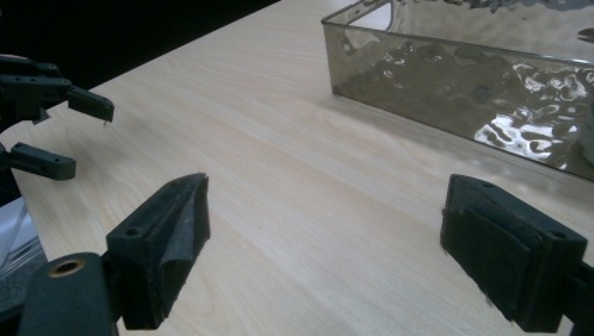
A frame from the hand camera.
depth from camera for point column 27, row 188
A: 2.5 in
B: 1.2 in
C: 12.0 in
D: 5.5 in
C: 12.0 in
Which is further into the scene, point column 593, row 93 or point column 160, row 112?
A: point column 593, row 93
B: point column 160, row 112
B: point column 160, row 112
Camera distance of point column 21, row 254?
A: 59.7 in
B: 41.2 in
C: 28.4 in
B: 41.2 in
